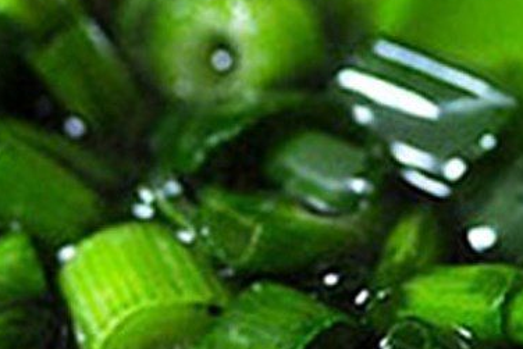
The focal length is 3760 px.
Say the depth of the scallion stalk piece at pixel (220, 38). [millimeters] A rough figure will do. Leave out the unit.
234

